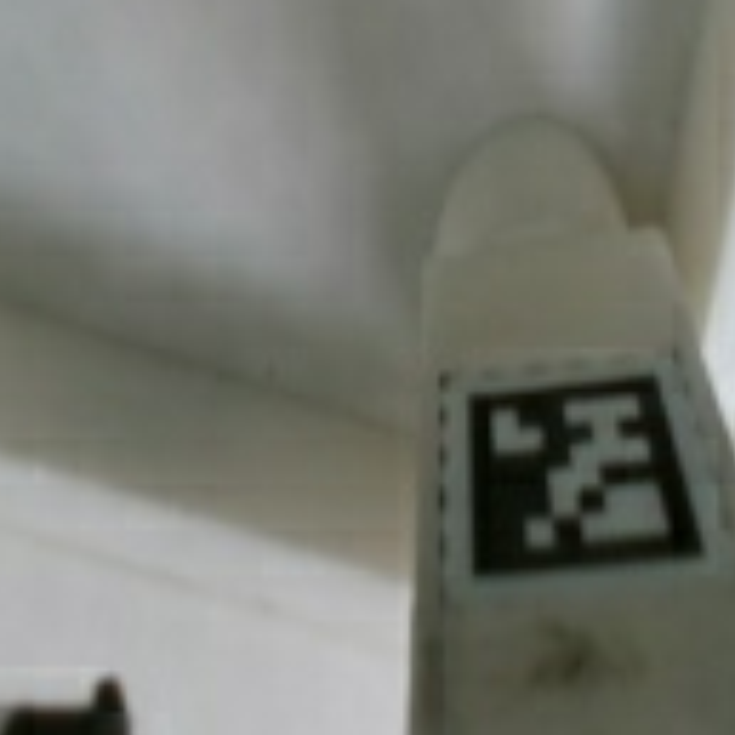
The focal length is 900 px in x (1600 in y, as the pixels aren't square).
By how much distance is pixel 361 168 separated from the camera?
14.2 centimetres

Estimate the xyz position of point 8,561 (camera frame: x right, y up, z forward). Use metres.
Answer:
(-0.051, -0.016, 0.133)

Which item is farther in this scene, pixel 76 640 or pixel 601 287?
pixel 76 640

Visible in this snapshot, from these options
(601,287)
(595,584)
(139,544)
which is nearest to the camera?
(595,584)

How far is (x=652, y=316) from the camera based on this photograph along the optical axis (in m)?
0.101

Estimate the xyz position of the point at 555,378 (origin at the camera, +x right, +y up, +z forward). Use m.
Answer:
(0.020, -0.001, 0.096)

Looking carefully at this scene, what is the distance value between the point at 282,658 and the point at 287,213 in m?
0.039

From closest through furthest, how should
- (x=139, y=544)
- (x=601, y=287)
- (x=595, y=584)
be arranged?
(x=595, y=584) → (x=601, y=287) → (x=139, y=544)

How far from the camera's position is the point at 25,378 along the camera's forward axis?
140 millimetres

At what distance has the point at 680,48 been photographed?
0.134 m

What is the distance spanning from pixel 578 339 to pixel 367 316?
0.054 metres

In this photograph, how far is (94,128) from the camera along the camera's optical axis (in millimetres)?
143

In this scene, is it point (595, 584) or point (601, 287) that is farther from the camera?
point (601, 287)

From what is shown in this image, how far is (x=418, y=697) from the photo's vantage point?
0.235 ft

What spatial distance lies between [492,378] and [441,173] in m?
0.048

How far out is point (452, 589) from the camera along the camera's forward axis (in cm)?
7.8

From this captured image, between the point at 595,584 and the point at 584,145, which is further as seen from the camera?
the point at 584,145

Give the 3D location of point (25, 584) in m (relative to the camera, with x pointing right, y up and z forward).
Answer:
(-0.049, -0.017, 0.134)

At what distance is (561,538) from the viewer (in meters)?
0.080

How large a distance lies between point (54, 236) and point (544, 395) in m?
0.089

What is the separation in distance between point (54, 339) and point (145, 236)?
1.7 cm

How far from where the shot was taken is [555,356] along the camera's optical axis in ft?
0.323
